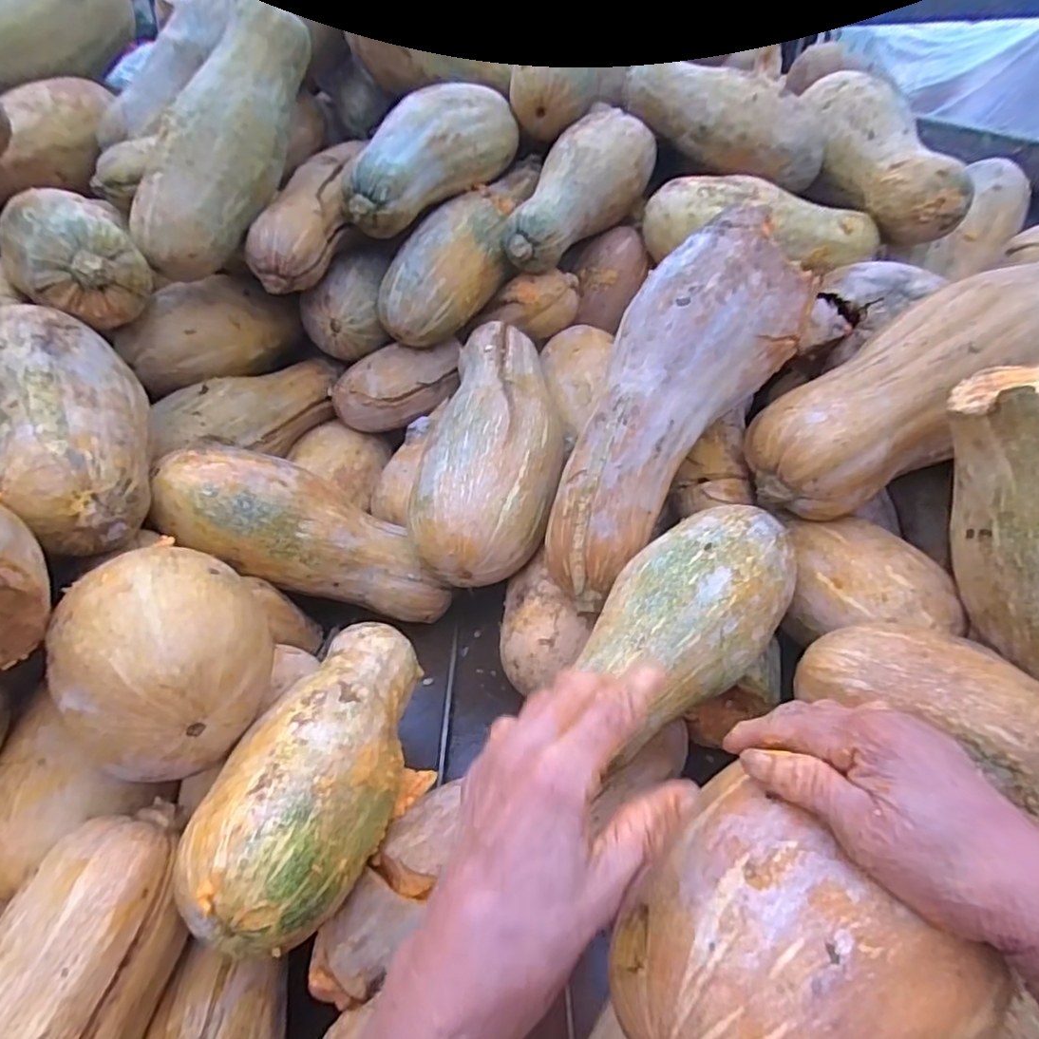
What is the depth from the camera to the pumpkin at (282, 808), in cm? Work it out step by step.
Opposite edges: (408, 640), (209, 945)
Actual size across the view ≈ 25.4 cm
Size in pixels = √((408 - 209)² + (945 - 640)²) = 364 px
Focal length ≈ 610 px
Depth = focal length × actual size / size in pixels = 610 × 25.4 / 364 = 42.6 cm
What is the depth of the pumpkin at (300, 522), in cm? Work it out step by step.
Opposite edges: (151, 481), (451, 590)
Actual size across the view ≈ 32.6 cm
Size in pixels = √((451 - 151)² + (590 - 481)²) = 319 px
Depth = focal length × actual size / size in pixels = 610 × 32.6 / 319 = 62.3 cm
